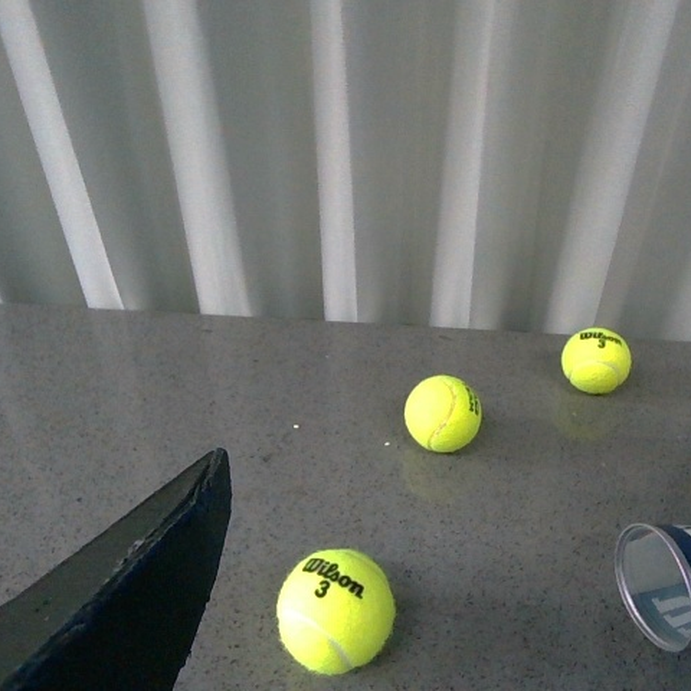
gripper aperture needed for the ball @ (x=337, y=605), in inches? Around 2.6 inches
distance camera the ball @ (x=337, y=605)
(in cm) Around 30.9 centimetres
